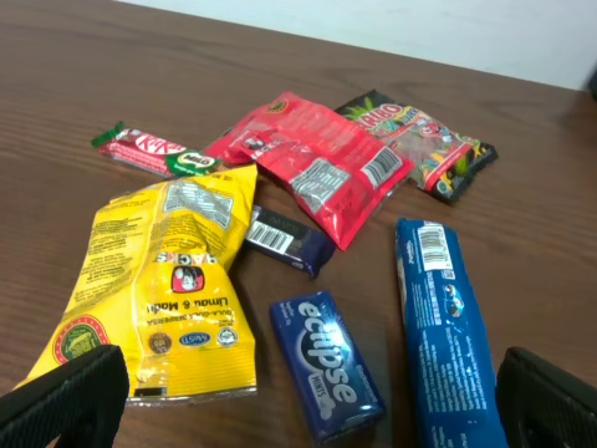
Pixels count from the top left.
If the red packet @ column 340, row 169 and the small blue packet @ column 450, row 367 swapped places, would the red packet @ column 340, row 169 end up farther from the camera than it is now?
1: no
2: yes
1
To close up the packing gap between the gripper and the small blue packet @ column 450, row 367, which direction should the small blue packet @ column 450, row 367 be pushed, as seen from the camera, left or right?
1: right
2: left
2
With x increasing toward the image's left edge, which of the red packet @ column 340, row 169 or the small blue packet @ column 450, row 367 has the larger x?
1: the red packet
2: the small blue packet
1
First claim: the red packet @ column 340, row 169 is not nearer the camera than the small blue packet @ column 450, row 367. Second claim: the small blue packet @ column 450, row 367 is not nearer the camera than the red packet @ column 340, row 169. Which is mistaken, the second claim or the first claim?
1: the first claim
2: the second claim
2
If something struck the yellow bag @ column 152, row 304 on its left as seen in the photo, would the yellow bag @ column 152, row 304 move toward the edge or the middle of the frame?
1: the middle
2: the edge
1
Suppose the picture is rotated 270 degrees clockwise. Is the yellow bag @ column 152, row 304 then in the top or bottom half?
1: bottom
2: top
1
